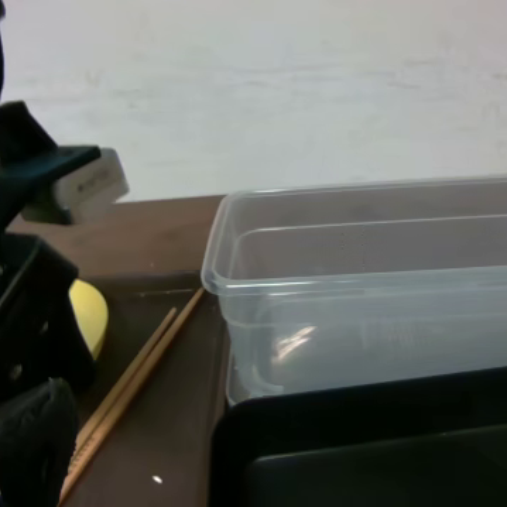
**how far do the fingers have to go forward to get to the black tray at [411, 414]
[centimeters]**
13

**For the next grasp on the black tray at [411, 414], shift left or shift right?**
right

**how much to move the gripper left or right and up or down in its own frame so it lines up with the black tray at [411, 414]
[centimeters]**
7 right, 12 down

